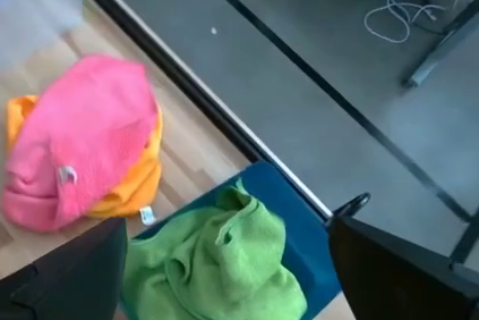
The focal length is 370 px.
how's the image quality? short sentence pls It's a bit soft and blurry, but lit well enough to make out the main items.
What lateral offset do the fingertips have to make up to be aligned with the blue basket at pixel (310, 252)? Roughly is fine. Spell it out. Fourteen centimetres right.
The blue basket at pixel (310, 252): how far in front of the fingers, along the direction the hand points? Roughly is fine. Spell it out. Thirty-two centimetres.
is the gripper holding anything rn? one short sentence No, the fingers are open and don't appear to be gripping anything.
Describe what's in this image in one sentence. A wrist camera view of a light wood-look surface with a pile of pink and orange cloths on the left and a green cloth on a dark blue item between the black gripper fingers, with a grey floor beyond the edge.
